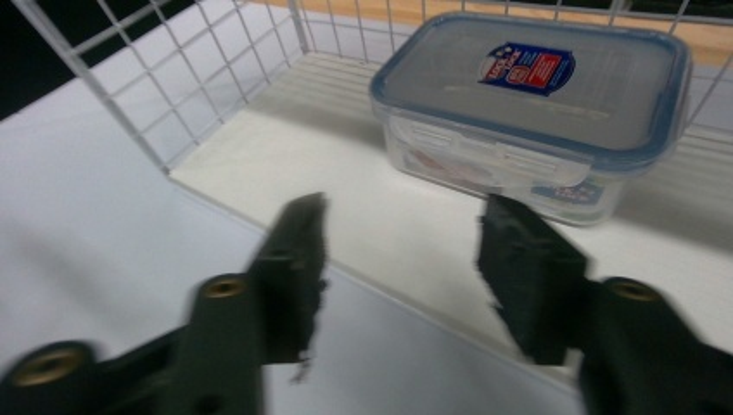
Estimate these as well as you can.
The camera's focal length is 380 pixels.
### Find the depth of the food container at (531, 108). Measure in inches.
Around 6.0 in.

### Of the two, the point at (203, 246) and the point at (595, 135), which is closest to the camera?
Going with the point at (595, 135).

### The point at (293, 315) and the point at (199, 168): which one is nearer to the camera?
That would be the point at (293, 315).

### From the camera's point of view, is the point at (175, 165) more than 20 in away?
no

### How far back from the lens is the point at (692, 248)? Measure in inches.
6.2 in or so.

### how far the food container at (531, 108) from the point at (595, 135)
Measure in inches.
Straight line: 1.1 in.

